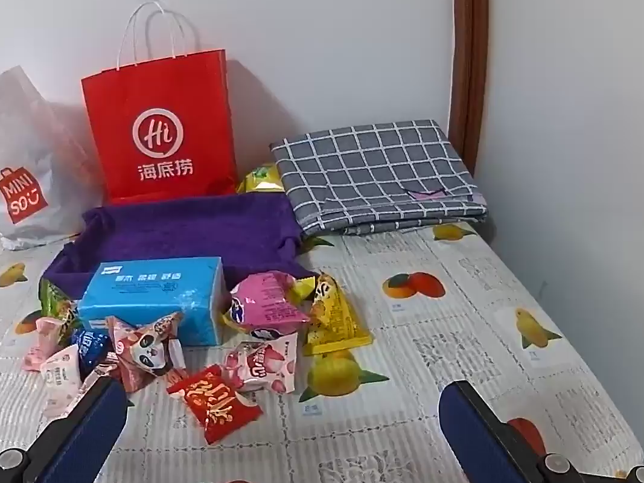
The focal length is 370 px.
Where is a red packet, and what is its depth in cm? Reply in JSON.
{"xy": [218, 402], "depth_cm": 29.8}
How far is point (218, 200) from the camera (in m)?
0.595
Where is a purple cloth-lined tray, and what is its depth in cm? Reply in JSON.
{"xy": [185, 227], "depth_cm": 58.5}
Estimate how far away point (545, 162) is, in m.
0.484
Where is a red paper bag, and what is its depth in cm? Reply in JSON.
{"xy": [161, 130], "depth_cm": 53.0}
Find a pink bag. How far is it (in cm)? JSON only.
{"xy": [267, 308], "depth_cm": 35.2}
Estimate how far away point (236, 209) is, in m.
0.598
